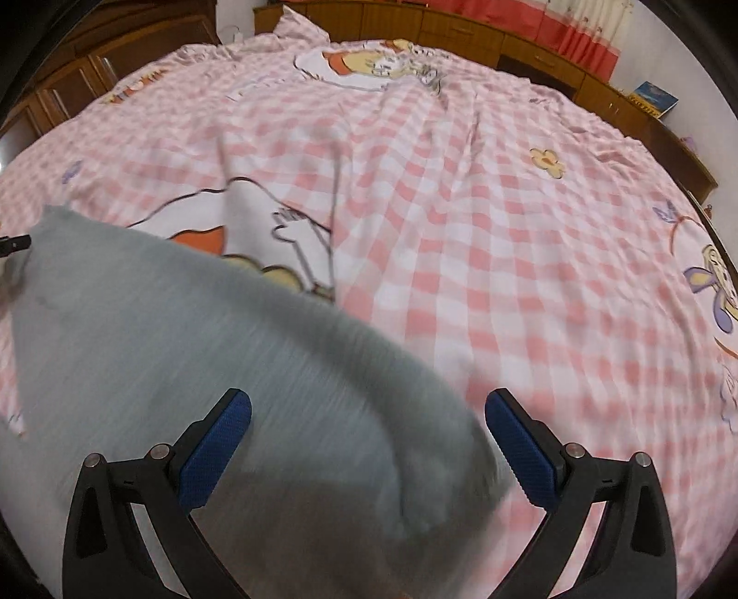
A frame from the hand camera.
**Question:** Locate the yellow flower with one point.
**Answer:** column 546, row 161

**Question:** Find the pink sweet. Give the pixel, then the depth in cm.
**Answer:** I don't see any pink sweet in this image.

